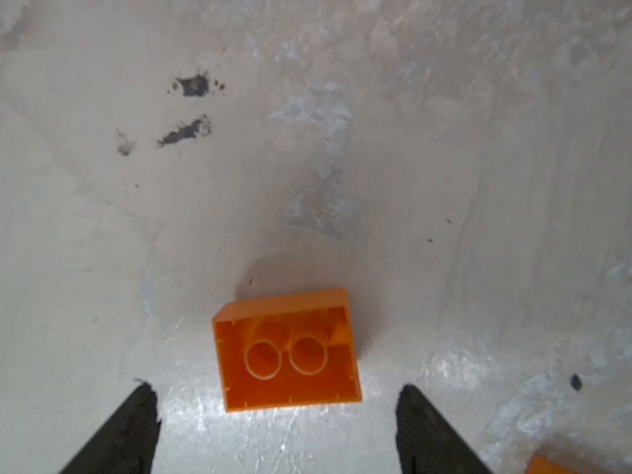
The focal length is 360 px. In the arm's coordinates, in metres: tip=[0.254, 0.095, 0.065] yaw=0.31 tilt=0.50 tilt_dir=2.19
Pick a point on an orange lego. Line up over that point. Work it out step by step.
Orange lego: pixel (284, 339)
Going straight down, the gripper lands at: (293, 367)
Gap right in the image: about -0.004 m
Gap up in the image: about 0.008 m
Image right, in the arm's axes = (cos(yaw), sin(yaw)) = (cos(0.31), sin(0.31)) = (0.952, 0.305)
Image up, in the arm's axes = (-sin(yaw), cos(yaw)) = (-0.305, 0.952)
Move = gap right * image right + gap up * image up = -0.004 * (0.952, 0.305) + 0.008 * (-0.305, 0.952) = (-0.006, 0.006) m
Target = tip + move = (0.254, 0.095) + (-0.006, 0.006) = (0.248, 0.101) m
Length of the move = sqrt((-0.006)^2 + 0.006^2) = 0.008 m
Already lined up (within 0.02 m)? 0.008 < 0.02, so yes
